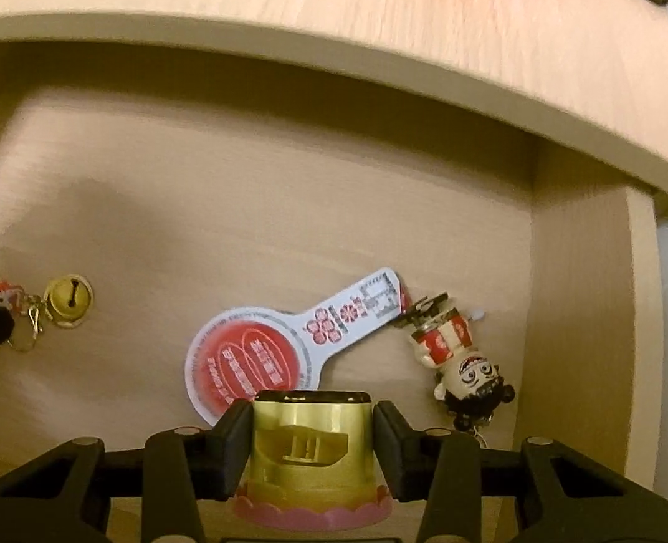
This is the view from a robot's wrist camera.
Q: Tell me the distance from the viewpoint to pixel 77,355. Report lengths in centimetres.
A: about 22.0 centimetres
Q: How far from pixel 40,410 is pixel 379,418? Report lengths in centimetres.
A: about 19.1 centimetres
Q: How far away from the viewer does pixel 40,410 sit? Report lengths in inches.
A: about 8.2 inches
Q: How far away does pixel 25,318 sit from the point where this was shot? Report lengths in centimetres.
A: about 22.1 centimetres
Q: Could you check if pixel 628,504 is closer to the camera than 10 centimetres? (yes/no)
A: yes
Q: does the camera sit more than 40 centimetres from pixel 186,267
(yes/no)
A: no
